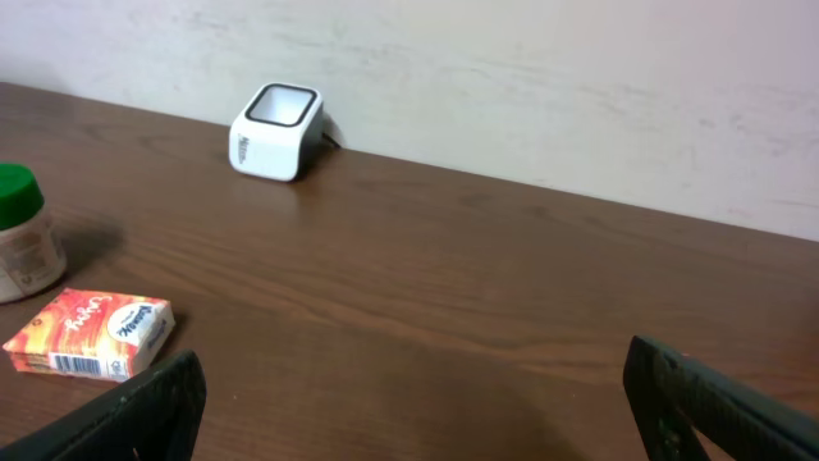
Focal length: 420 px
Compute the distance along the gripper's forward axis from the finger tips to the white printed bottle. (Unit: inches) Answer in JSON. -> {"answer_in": 7.1}
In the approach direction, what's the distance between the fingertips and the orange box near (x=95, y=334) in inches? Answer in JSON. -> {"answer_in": 5.0}
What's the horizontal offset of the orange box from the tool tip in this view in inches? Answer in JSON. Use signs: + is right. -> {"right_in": -7.4}
